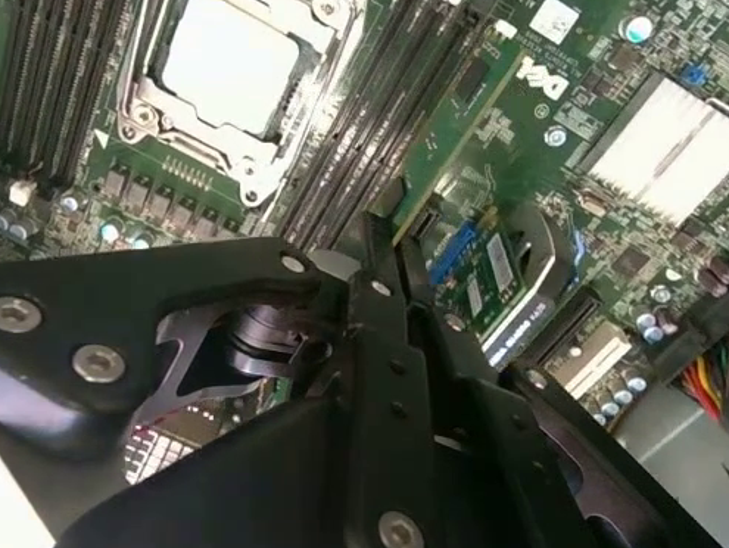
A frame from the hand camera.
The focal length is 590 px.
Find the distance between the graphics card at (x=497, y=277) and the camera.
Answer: 20.0cm
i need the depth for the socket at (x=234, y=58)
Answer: 21.1cm
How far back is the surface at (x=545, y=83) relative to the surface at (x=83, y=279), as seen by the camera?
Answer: 13.3cm
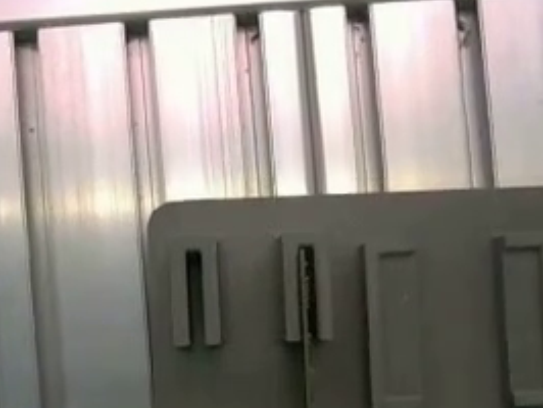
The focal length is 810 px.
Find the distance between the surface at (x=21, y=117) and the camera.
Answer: 29.2cm
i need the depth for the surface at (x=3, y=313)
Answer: 28.0cm
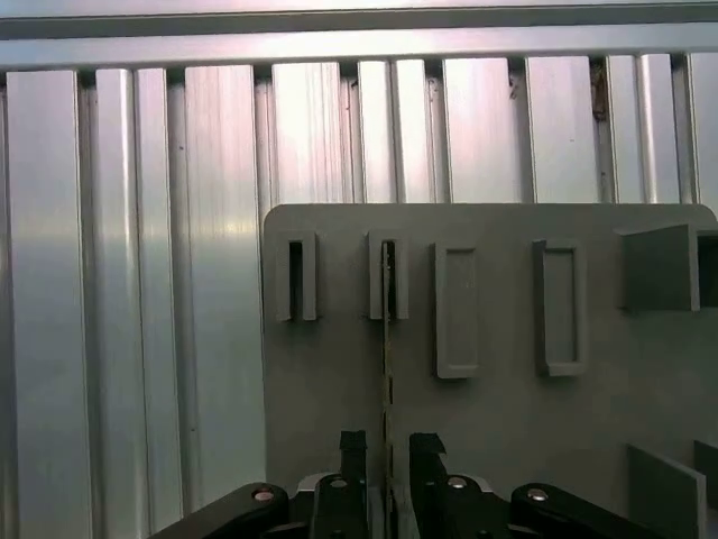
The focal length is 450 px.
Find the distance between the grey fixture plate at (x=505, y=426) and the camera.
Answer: 19.5cm
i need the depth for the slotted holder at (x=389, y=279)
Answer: 17.8cm
